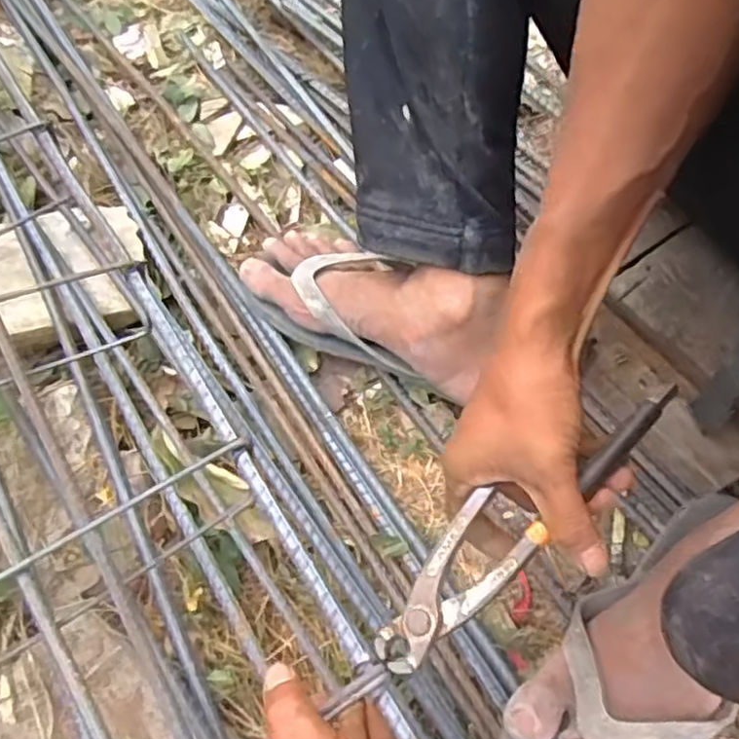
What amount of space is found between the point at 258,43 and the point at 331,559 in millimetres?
589

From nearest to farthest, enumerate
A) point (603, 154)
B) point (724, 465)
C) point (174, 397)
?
point (603, 154) → point (724, 465) → point (174, 397)

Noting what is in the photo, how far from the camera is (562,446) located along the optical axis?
1.192 ft

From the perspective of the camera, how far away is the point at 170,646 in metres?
0.471

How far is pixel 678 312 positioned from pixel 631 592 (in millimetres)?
198

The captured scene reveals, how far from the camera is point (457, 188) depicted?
1.549 ft

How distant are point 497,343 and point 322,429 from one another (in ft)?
0.513

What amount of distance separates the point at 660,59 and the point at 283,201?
46.0 cm

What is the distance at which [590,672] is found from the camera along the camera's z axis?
0.447 metres

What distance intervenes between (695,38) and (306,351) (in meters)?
0.388

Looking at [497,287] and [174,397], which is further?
[174,397]

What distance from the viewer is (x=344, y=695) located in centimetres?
35.6

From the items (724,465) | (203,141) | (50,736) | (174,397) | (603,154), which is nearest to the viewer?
(603,154)

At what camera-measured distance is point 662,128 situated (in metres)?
0.327

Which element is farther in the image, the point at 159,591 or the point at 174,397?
the point at 174,397

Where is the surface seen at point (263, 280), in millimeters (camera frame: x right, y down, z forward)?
(-90, -75, 583)

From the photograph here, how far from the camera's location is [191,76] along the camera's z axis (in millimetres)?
769

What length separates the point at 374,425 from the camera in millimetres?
600

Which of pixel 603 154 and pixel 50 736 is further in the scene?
pixel 50 736

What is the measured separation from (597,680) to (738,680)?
0.157 m

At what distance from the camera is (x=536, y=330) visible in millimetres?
360

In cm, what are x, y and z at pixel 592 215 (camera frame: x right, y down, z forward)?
(10.8, -7.5, 34.2)

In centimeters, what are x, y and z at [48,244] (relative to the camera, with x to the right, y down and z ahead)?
(-28.3, -11.0, 59.7)
